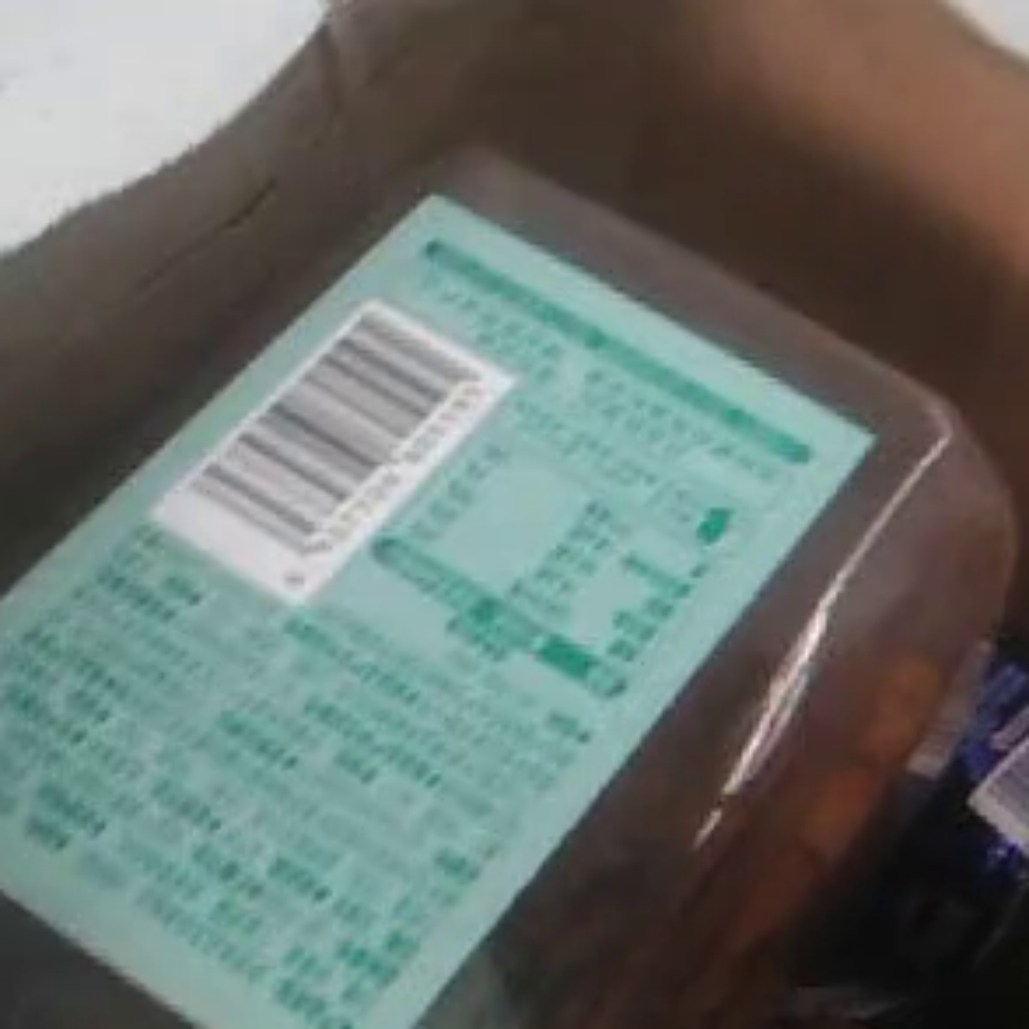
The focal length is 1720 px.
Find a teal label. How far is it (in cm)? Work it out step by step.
Location: (285, 722)
Edge pixels: (159, 455), (593, 797)
Size in the image = √((593 - 159)² + (797 - 455)²) = 553 px
True size ≈ 4.9 cm
Depth = focal length × true size / size in the image = 1720 × 4.9 / 553 = 15.2 cm
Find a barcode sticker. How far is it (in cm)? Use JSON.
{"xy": [386, 400], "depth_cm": 15.6}
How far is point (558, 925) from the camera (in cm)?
14.2
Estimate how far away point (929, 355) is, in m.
0.233
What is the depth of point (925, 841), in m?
0.242
